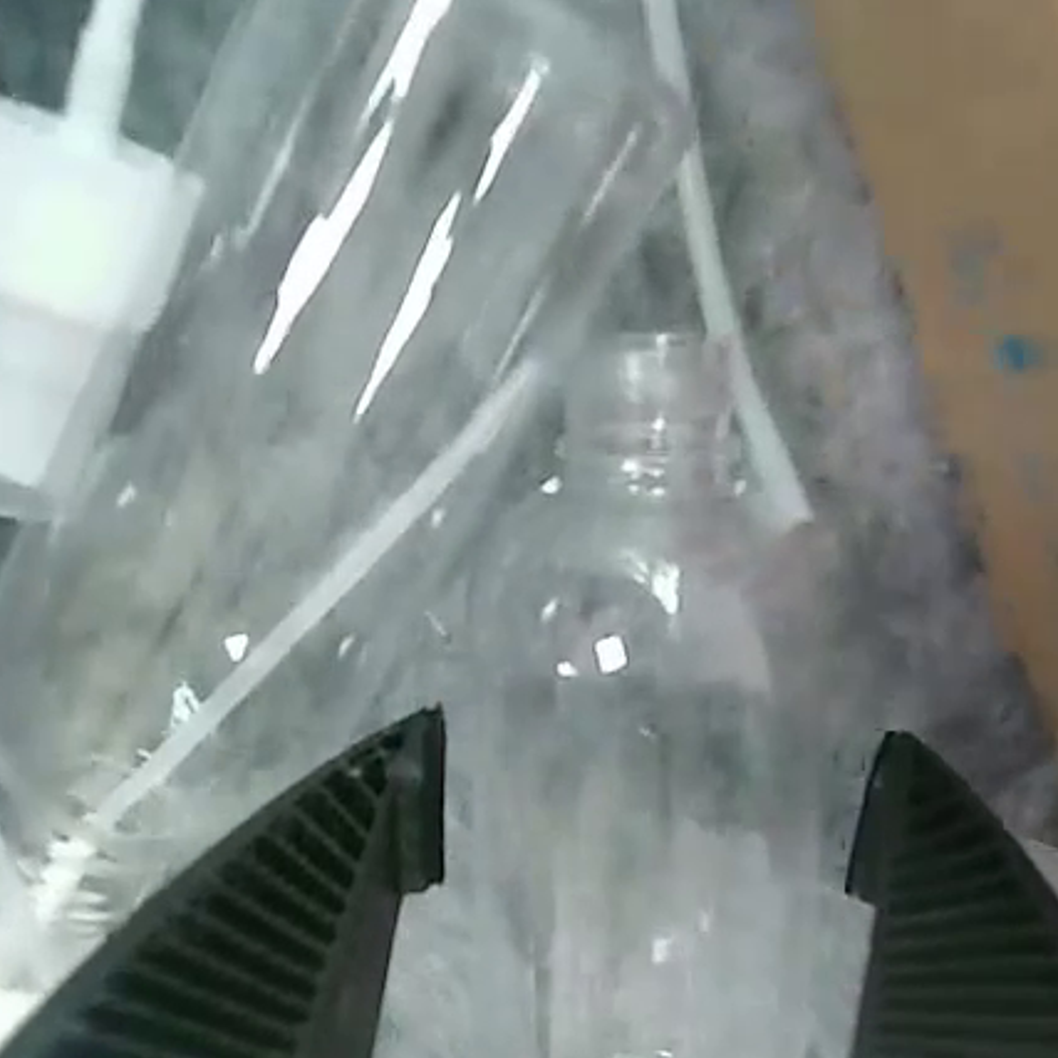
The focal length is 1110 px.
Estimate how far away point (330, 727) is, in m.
0.149
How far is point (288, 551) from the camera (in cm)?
14.2
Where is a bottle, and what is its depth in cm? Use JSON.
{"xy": [645, 796], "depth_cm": 15.5}
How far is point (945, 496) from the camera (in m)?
0.148
